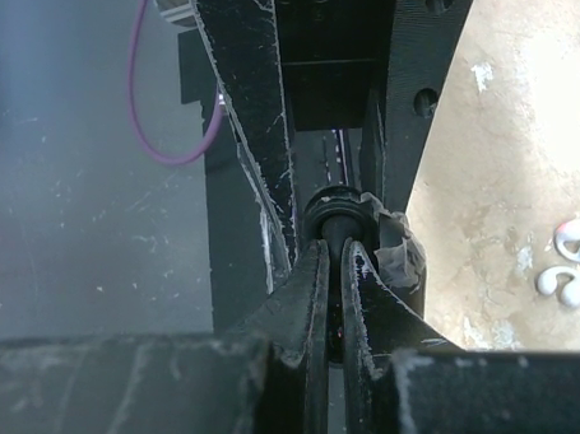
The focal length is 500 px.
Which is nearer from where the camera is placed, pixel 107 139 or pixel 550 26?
pixel 550 26

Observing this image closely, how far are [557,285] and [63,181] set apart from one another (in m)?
0.402

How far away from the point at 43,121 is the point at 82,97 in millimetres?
44

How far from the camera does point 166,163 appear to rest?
41.6cm

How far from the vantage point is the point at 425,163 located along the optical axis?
1.124ft

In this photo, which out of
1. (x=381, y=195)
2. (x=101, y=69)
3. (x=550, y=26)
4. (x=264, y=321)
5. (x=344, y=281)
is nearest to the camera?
(x=264, y=321)

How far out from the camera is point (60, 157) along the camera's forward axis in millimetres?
460

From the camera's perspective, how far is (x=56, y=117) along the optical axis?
18.50 inches

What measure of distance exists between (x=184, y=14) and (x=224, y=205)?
17.2 cm

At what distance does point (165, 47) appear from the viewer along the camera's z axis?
0.437 m

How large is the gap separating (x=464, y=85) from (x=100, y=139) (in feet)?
1.007

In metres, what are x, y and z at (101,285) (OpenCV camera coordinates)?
(-0.151, 0.055, 0.423)

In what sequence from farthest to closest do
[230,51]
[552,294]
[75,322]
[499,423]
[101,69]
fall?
1. [101,69]
2. [75,322]
3. [552,294]
4. [230,51]
5. [499,423]

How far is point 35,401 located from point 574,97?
35.6cm

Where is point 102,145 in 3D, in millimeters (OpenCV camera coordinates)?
(-160, -62, 445)

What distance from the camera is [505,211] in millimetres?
318

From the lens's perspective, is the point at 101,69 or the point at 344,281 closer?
the point at 344,281

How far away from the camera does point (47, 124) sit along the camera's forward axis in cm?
47.2

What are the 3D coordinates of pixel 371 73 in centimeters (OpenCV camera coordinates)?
(2.9, -5.1, 17.2)

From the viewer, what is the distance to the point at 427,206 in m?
0.338

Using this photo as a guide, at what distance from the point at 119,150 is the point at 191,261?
12.2 cm

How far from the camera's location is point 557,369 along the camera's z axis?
0.102 ft

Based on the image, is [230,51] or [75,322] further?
[75,322]
